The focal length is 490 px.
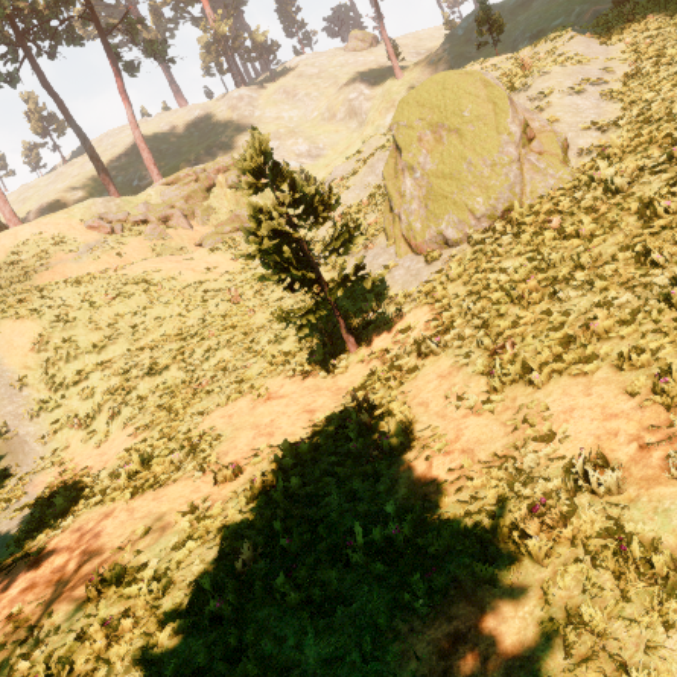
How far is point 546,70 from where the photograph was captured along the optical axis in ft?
53.7

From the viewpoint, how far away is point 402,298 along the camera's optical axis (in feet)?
44.5

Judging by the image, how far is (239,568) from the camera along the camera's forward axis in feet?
23.9

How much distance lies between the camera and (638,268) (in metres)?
8.64

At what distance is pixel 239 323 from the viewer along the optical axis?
18023 mm

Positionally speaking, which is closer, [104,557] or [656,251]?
[656,251]

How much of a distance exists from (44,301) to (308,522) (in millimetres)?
17482

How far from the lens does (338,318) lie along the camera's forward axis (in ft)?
43.5

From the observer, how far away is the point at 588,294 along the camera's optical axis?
8.98 meters

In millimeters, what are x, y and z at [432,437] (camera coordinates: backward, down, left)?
(-8258, 1608, -1594)

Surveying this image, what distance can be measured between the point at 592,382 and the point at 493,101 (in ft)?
33.0

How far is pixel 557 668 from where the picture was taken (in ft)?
14.2

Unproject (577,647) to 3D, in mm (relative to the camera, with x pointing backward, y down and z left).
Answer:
(-4254, 2560, -2012)

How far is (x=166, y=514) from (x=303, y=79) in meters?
64.7

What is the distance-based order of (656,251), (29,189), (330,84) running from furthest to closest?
(29,189), (330,84), (656,251)

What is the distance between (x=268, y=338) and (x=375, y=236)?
539 centimetres

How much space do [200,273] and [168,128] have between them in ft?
171

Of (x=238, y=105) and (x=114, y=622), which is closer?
(x=114, y=622)

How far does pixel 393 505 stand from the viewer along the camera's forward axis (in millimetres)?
6706

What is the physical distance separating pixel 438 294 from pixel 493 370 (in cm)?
424

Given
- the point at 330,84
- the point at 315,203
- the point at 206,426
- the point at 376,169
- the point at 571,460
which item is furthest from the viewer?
the point at 330,84

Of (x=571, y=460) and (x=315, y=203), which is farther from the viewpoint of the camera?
(x=315, y=203)

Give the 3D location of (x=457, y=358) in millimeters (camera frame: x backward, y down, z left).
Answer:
(-10105, 364, -2485)
